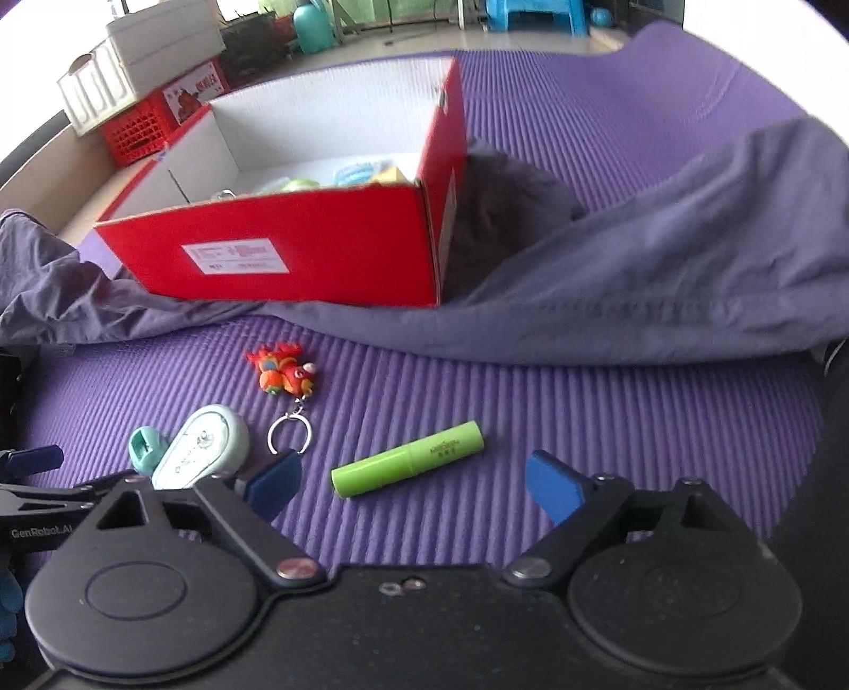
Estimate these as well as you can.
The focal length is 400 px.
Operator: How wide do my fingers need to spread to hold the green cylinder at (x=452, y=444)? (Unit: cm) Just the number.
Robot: 1.7
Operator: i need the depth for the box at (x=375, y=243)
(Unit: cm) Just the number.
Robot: 21.4
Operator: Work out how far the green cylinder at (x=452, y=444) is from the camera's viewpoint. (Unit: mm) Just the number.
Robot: 198
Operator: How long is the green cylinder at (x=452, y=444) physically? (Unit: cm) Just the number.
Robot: 8.0
